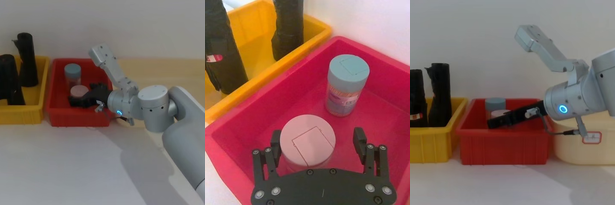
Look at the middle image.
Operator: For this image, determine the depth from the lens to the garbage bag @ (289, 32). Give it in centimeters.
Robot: 26.1 centimeters
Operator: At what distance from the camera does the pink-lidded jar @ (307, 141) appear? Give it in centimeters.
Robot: 15.0 centimeters
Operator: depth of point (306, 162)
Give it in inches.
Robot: 5.6 inches
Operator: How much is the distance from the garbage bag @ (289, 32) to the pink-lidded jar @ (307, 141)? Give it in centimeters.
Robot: 18.4 centimeters
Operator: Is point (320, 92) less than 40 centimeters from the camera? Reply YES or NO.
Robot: YES
